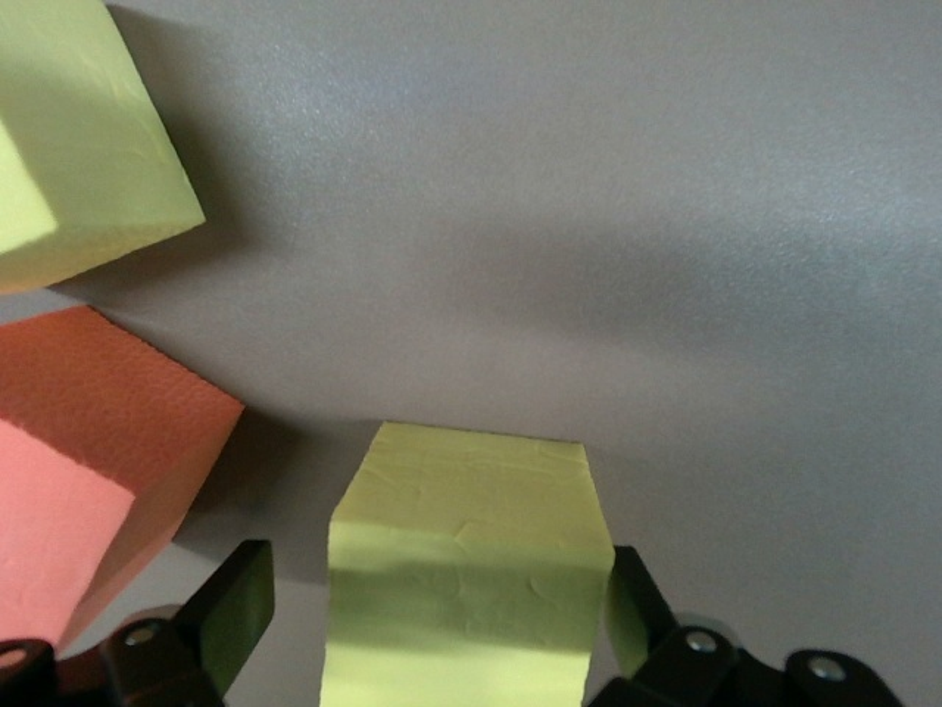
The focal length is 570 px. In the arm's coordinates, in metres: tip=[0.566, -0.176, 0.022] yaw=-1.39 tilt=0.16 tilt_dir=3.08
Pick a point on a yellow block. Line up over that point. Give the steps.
Yellow block: at (467, 567)
Where the gripper would land: (439, 575)
Offset right in the picture ≈ 0.010 m
Offset up in the picture ≈ 0.024 m
Picture right, in the arm's axes = (cos(yaw), sin(yaw)) = (cos(-1.39), sin(-1.39)) = (0.180, -0.984)
Picture up, in the arm's axes = (-sin(yaw), cos(yaw)) = (0.984, 0.180)
Move = offset right × picture right + offset up × picture up = 0.010 × (0.180, -0.984) + 0.024 × (0.984, 0.180) = (0.025, -0.006) m
Target = tip + move = (0.566, -0.176) + (0.025, -0.006) = (0.591, -0.182) m
Length of the move = √(0.025² + (-0.006)²) = 0.026 m
Lined up before the move (within 0.02 m)? 0.026 ≥ 0.02, so no
